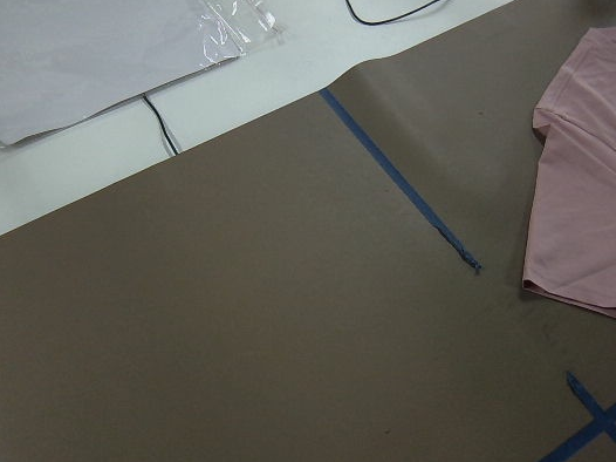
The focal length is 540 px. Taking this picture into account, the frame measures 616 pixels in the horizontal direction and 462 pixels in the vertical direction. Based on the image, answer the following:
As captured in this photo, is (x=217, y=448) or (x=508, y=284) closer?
(x=217, y=448)

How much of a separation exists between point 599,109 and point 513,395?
0.322 metres

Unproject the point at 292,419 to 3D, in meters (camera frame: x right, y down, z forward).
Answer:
(-0.012, 0.142, 0.408)

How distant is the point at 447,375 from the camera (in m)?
0.423

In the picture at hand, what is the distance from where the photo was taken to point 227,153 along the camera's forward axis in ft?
1.764

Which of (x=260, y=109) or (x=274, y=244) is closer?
(x=274, y=244)

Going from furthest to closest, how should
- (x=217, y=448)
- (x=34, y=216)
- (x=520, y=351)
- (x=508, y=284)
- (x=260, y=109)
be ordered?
(x=260, y=109)
(x=34, y=216)
(x=508, y=284)
(x=520, y=351)
(x=217, y=448)

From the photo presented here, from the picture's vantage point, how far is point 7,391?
42.3 centimetres

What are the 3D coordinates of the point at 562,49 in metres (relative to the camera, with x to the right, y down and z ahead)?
(0.283, -0.201, 0.605)

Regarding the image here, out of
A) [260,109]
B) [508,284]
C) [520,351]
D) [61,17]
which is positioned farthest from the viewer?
[61,17]

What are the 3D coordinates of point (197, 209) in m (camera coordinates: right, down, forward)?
(-0.102, -0.020, 0.505)

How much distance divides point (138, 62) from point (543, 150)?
0.529m

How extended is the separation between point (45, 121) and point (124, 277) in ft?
1.106

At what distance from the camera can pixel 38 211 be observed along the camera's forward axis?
631 mm

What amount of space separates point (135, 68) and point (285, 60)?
0.202 meters

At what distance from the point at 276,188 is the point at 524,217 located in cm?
22.9

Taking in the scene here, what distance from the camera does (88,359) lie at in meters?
0.435

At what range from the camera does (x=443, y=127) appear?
21.67 inches

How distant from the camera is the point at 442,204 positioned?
0.503 metres

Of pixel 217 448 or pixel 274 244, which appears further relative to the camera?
pixel 274 244

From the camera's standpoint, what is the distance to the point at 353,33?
0.779 m

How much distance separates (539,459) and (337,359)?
0.163 m

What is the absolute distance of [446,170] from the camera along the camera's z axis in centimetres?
52.3
